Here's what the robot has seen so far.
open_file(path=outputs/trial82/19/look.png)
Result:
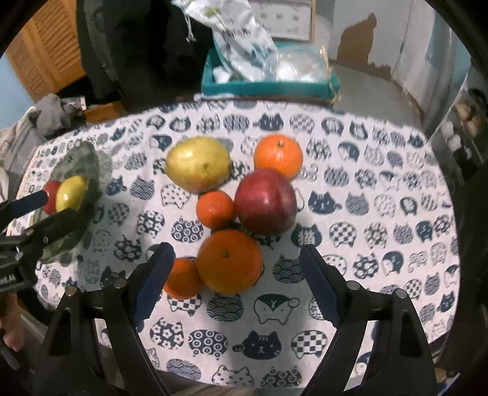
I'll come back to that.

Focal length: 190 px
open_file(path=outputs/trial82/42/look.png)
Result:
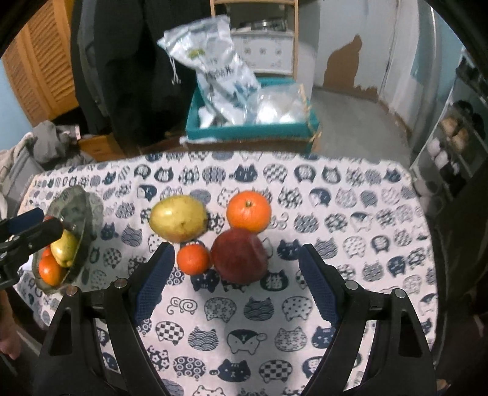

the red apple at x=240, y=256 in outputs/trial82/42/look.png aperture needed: 63 millimetres.
